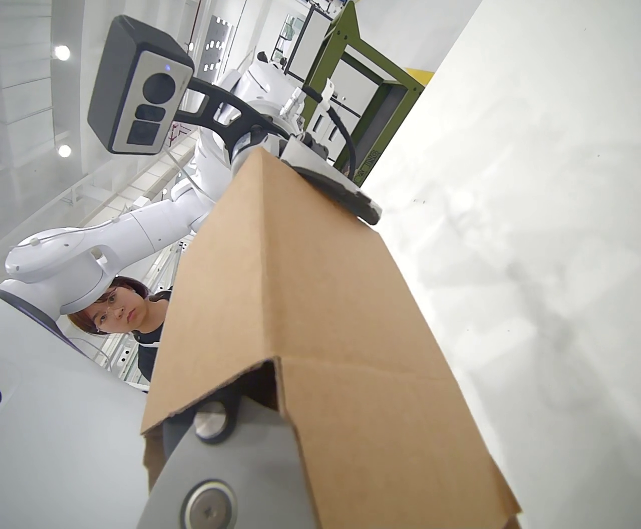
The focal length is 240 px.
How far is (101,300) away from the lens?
64.5cm

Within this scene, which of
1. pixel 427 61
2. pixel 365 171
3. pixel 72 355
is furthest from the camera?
pixel 427 61

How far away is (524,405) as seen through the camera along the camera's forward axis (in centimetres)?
18.2

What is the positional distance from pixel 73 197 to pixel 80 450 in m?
5.229

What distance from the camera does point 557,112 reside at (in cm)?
21.5

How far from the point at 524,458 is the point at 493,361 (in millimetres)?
78

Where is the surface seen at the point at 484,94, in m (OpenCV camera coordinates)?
(0.224, -0.209, 0.301)

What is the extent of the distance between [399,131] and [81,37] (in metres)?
4.770

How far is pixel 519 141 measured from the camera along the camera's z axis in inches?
9.66

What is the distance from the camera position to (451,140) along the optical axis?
1.105ft

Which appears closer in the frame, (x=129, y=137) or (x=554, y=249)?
(x=129, y=137)

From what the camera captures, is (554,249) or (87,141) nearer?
(554,249)

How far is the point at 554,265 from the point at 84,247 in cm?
61.7

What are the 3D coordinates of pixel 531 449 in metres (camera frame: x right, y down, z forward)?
(0.169, 0.157, 0.165)

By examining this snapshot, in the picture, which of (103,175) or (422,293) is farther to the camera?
(103,175)

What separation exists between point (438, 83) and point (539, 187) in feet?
0.924

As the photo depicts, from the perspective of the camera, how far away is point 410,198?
388 millimetres

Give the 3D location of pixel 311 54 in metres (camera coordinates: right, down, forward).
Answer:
(-0.027, -0.935, 1.101)

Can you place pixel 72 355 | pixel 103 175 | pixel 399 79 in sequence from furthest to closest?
pixel 103 175 → pixel 399 79 → pixel 72 355

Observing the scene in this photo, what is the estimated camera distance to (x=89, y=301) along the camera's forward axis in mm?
393

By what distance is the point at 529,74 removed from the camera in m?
0.248

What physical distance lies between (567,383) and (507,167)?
8.45 inches

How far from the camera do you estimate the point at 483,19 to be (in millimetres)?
328
